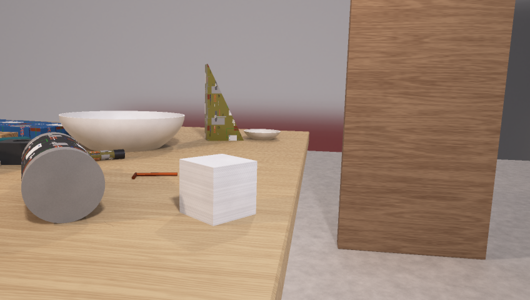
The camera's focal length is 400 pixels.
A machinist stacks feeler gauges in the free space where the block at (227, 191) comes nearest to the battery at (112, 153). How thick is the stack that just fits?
Approximately 26.6 cm.
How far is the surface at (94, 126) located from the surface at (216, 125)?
Approximately 26.3 cm.
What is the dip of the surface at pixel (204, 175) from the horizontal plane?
Approximately 90 degrees.
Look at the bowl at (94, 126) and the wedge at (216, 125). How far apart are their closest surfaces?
Approximately 6.4 cm.
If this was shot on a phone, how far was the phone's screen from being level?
Approximately 81 degrees.
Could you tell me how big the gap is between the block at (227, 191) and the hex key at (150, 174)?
Approximately 12.7 cm.
